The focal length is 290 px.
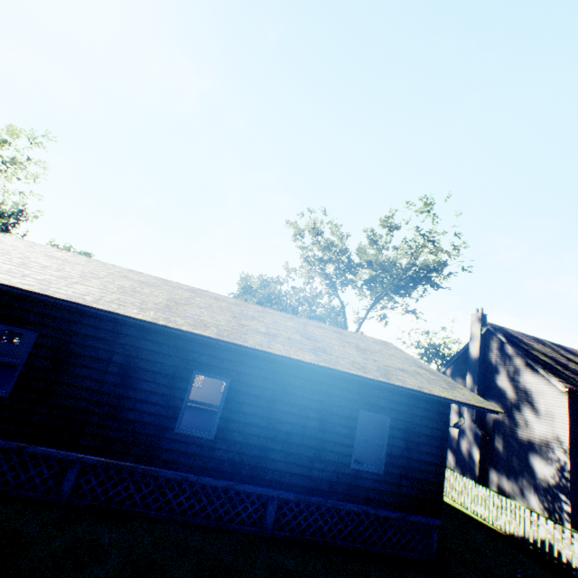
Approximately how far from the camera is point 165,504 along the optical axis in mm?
7820

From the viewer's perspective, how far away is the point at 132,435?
7328 millimetres

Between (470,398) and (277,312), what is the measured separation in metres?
7.97

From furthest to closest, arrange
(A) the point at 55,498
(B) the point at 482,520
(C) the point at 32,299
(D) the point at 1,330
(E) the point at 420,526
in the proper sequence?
(D) the point at 1,330 → (B) the point at 482,520 → (E) the point at 420,526 → (C) the point at 32,299 → (A) the point at 55,498

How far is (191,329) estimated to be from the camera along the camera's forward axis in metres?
7.08

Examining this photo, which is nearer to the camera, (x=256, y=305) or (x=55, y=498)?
(x=55, y=498)

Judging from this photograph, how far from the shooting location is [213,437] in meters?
7.70

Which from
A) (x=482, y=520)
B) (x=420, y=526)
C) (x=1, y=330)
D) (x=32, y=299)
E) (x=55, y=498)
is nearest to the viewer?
(x=55, y=498)

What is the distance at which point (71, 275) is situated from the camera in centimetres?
870

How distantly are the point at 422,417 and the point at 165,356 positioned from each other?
7972 millimetres

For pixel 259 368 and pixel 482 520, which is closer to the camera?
pixel 259 368

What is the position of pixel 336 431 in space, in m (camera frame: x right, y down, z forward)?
(1.38, 4.15, 8.44)

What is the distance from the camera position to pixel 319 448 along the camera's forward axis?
8.23 meters

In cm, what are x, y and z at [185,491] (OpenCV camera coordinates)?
(-313, 614, 876)

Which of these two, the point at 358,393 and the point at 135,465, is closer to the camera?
the point at 135,465

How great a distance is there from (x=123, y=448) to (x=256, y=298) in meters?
68.1

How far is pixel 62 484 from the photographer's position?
689cm

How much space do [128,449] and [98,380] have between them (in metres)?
1.89

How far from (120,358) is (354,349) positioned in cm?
740

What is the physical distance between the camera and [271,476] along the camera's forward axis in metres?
7.81

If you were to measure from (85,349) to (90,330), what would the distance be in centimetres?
49

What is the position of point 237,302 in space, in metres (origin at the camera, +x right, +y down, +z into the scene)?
(-2.27, 0.62, 12.86)

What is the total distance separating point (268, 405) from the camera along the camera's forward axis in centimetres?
820
